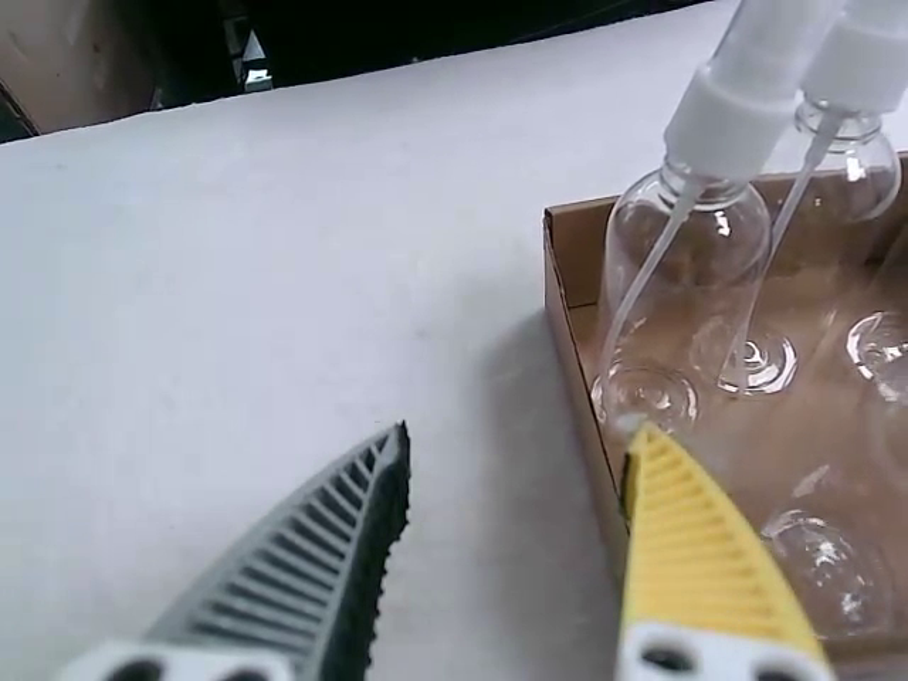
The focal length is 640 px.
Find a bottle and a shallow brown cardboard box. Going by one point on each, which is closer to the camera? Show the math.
Bottle: at (688, 230), depth ≈ 17.2 cm
Shallow brown cardboard box: at (575, 227), depth ≈ 23.8 cm
Comparison: 17.2 < 23.8
Closer to the camera: bottle
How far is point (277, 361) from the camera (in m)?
0.265
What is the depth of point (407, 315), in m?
0.274
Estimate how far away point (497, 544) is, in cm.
20.6
